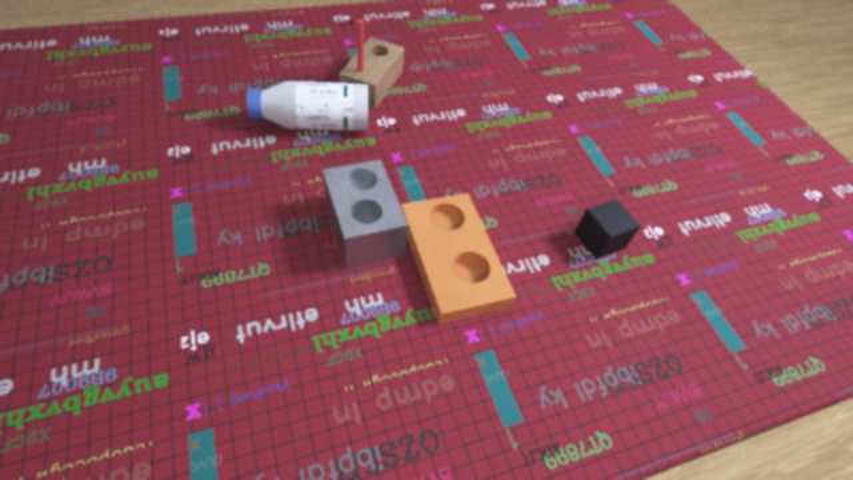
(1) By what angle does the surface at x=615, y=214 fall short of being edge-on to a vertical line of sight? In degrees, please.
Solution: 90
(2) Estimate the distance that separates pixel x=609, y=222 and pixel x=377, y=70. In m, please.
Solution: 0.30
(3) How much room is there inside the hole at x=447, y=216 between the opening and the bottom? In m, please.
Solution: 0.01
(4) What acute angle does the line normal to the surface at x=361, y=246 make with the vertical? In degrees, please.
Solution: 90
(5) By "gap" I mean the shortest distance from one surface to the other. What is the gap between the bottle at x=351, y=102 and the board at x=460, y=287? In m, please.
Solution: 0.11
